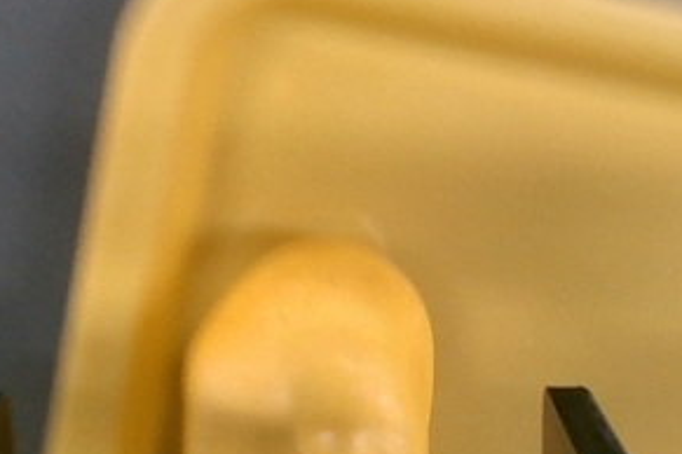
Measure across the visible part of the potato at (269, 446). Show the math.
True size ≈ 5.1 cm
Endpoints: (183, 444), (427, 452)
Size in pixels = √((427 - 183)² + (452 - 444)²) = 244 px
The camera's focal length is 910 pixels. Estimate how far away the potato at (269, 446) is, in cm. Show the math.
Distance from the camera = focal length × true size / size in pixels = 910 × 5.1 / 244 = 19.0 cm
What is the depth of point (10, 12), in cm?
21.4
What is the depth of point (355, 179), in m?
0.224
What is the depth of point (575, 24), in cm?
21.6
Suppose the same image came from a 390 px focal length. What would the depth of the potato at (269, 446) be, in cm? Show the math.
Distance from the camera = focal length × true size / size in pixels = 390 × 5.1 / 244 = 8.2 cm
